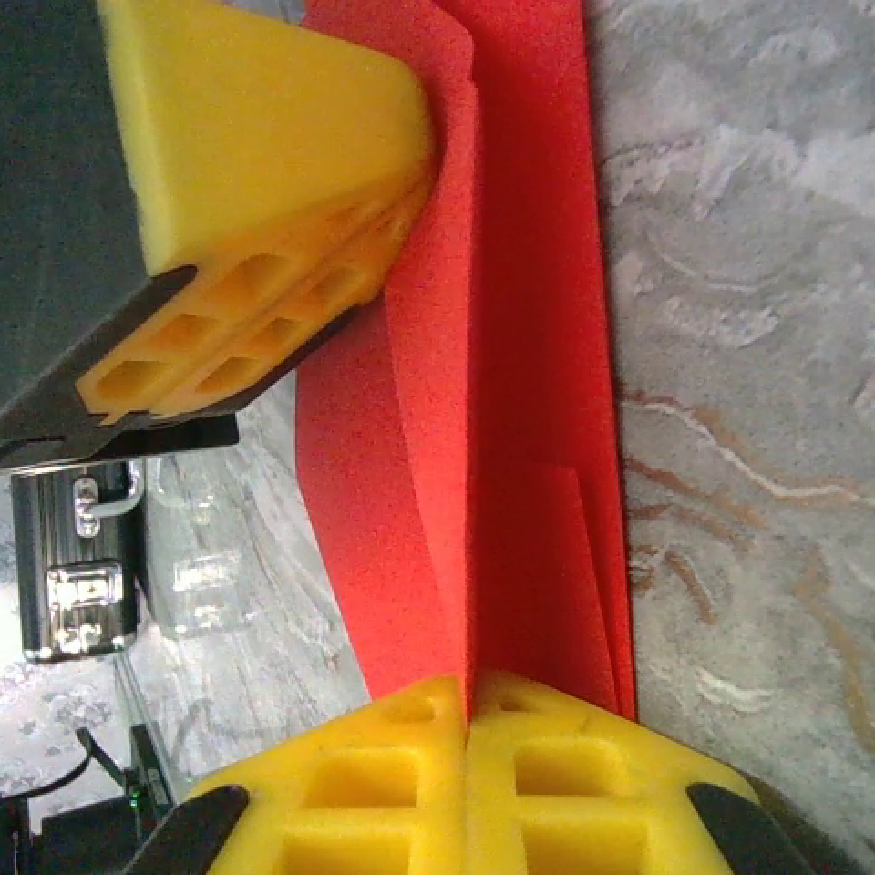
| fingertips to the red paper sheet at x=454, y=418 along approach axis | 23 millimeters |
| Wrist camera up/down from the gripper axis toward the red paper sheet at x=454, y=418 | up |
